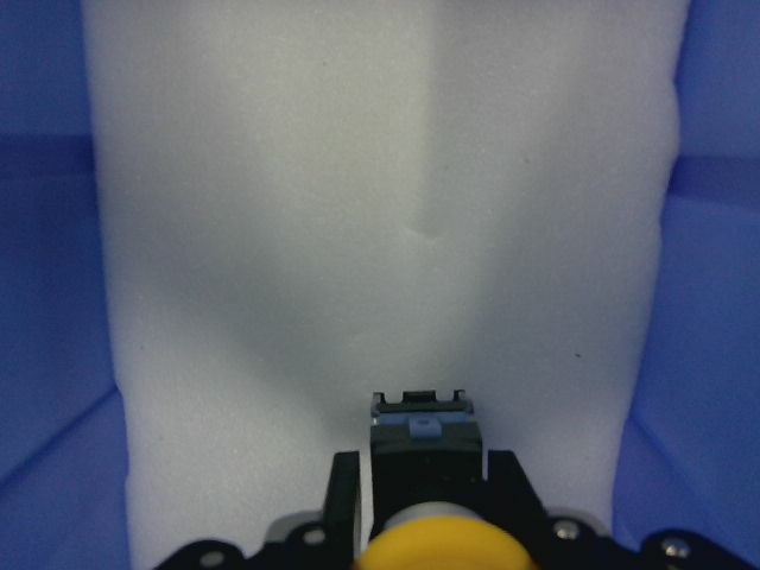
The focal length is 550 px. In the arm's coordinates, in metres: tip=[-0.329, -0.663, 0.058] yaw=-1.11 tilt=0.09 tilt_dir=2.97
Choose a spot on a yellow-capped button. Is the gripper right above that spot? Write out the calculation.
Yellow-capped button: at (436, 543)
Where the gripper would land: (421, 439)
Offset right in the image ≈ 0.002 m
Offset up in the image ≈ 0.013 m (as if seen from straight overhead; perspective puts the point's pixel below the landing spot)
Image right, in the arm's axes = (cos(yaw), sin(yaw)) = (cos(-1.11), sin(-1.11)) = (0.445, -0.896)
Image up, in the arm's axes = (-sin(yaw), cos(yaw)) = (0.896, 0.445)
Move = offset right × image right + offset up × image up = 0.002 × (0.445, -0.896) + 0.013 × (0.896, 0.445) = (0.013, 0.004) m
New position = tip + move = (-0.329, -0.663) + (0.013, 0.004) = (-0.316, -0.659) m
Length of the move = √(0.013² + 0.004²) = 0.014 m
Lined up (within 0.02 m)? 0.014 < 0.02, so yes
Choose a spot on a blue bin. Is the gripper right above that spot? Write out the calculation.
Blue bin: at (690, 457)
Where the gripper would land: (421, 439)
Offset right in the image ≈ 0.072 m
Offset up in the image ≈ 0.011 m (as if seen from straight overhead; perspective puts the point's pixel below the landing spot)
Image right, in the arm's axes = (cos(yaw), sin(yaw)) = (cos(-1.11), sin(-1.11)) = (0.445, -0.896)
Image up, in the arm's axes = (-sin(yaw), cos(yaw)) = (0.896, 0.445)
Move = offset right × image right + offset up × image up = 0.072 × (0.445, -0.896) + 0.011 × (0.896, 0.445) = (0.042, -0.060) m
New position = tip + move = (-0.329, -0.663) + (0.042, -0.060) = (-0.287, -0.723) m
Length of the move = √(0.042² + (-0.060)²) = 0.073 m
Lined up (within 0.02 m)? 0.073 ≥ 0.02, so no
